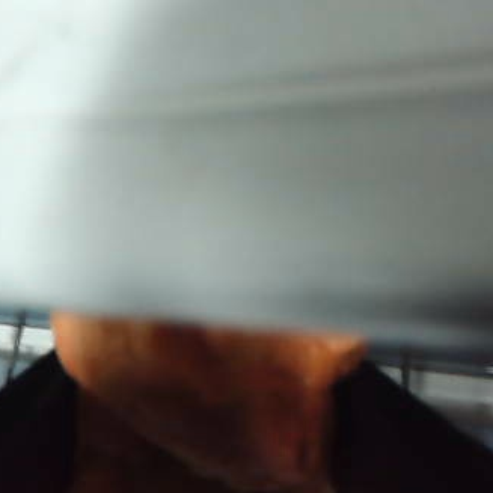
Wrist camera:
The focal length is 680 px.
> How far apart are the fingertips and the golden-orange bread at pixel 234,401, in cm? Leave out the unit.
3.4
